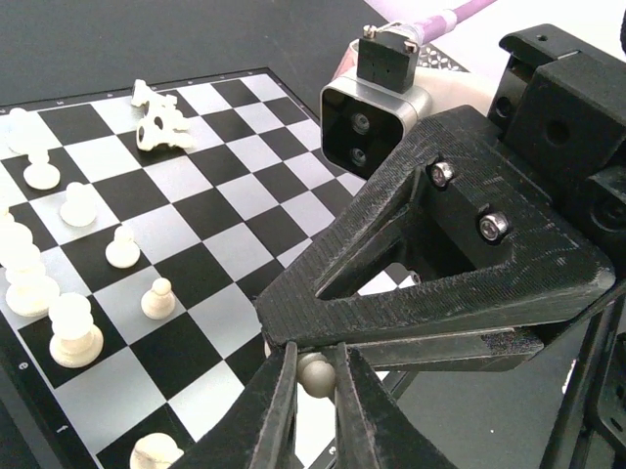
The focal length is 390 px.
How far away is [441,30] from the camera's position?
164 mm

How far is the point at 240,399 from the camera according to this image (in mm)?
65

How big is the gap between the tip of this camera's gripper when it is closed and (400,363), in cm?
2.3

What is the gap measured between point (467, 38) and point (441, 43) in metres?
0.043

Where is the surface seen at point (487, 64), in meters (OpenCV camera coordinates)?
(0.277, -0.275, 0.606)

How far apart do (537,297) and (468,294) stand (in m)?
0.014

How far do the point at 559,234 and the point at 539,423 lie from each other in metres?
0.247

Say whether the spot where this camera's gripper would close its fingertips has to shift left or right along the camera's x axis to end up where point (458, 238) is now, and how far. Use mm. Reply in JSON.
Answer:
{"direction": "right", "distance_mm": 40}

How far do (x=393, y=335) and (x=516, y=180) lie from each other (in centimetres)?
5.0

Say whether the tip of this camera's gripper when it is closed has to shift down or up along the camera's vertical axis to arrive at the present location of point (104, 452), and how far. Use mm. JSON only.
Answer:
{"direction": "down", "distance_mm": 52}

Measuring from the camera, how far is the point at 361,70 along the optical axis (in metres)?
0.153

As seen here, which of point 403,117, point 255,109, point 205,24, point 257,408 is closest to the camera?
point 257,408

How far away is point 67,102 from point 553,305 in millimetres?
283

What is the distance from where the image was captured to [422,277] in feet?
0.440

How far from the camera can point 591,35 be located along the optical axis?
513 mm

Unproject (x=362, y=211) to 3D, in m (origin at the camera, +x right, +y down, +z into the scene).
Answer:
(0.013, -0.007, 0.106)

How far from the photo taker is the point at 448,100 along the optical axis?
0.487 feet

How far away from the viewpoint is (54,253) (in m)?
0.185

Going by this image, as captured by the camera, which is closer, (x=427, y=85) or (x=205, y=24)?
(x=427, y=85)

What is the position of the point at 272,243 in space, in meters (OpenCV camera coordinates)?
(-0.027, 0.004, 0.243)

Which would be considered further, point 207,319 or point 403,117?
point 207,319

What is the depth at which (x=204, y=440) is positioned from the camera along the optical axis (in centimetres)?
5.4

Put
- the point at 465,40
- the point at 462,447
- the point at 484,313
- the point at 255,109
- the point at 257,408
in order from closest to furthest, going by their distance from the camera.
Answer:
the point at 257,408 → the point at 484,313 → the point at 462,447 → the point at 255,109 → the point at 465,40

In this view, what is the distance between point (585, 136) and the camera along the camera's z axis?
0.282 ft

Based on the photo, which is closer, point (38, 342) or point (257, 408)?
point (257, 408)

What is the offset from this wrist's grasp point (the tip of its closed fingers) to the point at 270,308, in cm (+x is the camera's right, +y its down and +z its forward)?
(-1.2, -1.5, 0.2)

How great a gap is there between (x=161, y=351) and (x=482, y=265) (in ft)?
0.484
